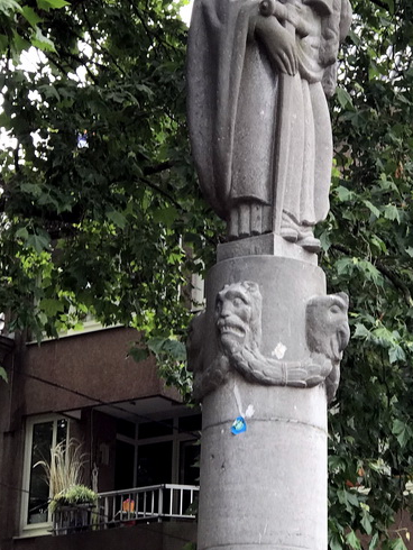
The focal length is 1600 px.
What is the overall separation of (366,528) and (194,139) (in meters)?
5.80

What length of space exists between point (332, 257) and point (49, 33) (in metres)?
3.55

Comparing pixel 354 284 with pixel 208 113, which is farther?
pixel 354 284

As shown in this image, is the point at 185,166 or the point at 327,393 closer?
the point at 327,393

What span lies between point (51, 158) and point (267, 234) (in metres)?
6.80

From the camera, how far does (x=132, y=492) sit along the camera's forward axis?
25948 millimetres

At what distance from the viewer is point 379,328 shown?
12.3m

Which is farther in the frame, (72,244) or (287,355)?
(72,244)

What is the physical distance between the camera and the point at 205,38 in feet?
27.7

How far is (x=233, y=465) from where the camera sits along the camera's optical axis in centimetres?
756

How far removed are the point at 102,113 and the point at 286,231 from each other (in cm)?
680

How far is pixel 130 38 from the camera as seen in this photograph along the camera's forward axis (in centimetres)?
1569

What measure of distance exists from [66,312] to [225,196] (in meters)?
9.17

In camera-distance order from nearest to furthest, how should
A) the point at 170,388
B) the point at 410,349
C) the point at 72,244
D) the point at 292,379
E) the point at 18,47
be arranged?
the point at 292,379 < the point at 18,47 < the point at 410,349 < the point at 72,244 < the point at 170,388

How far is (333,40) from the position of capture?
865 centimetres

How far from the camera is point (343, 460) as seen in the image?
42.6 feet

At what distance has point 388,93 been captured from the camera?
48.2 feet

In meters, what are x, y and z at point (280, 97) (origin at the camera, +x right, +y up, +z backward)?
(0.38, 0.93, -8.32)

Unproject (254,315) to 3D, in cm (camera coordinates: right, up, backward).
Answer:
(23, -20, -776)

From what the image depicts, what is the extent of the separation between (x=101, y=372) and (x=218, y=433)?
1973 cm

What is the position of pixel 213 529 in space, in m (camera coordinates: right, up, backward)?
(0.03, -1.18, -7.49)

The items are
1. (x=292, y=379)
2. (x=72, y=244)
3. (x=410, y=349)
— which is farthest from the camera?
(x=72, y=244)

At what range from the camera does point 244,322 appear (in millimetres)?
7717
